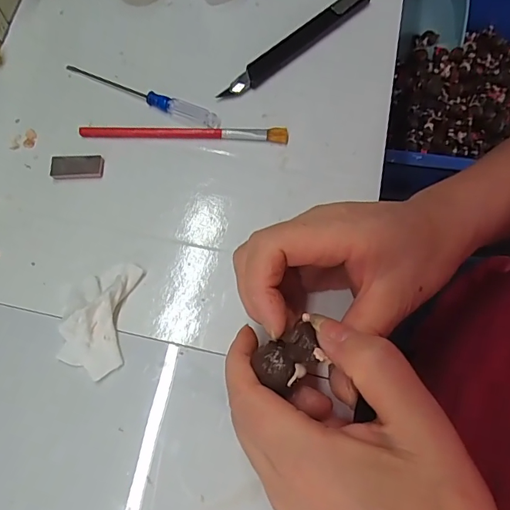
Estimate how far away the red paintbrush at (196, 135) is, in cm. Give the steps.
Opposite edges: (79, 128), (288, 136)
Real size across the view ≈ 14.5 cm
Size in pixels = √((288 − 79)² + (136 − 128)²) = 209 px
Focal length ≈ 440 px
Depth = focal length × real size ÷ size in pixels = 440 × 14.5 ÷ 209 = 30.5 cm
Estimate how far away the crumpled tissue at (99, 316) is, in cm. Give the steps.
Opposite edges: (122, 264), (94, 381)
Real size across the view ≈ 7.1 cm
Size in pixels = √((122 − 94)² + (381 − 264)²) = 120 px
Depth = focal length × real size ÷ size in pixels = 440 × 7.1 ÷ 120 = 26.0 cm
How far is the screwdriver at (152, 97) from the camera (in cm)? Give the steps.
Opposite edges: (66, 66), (220, 125)
Real size across the view ≈ 11.8 cm
Size in pixels = √((220 − 66)² + (125 − 66)²) = 165 px
Depth = focal length × real size ÷ size in pixels = 440 × 11.8 ÷ 165 = 31.5 cm
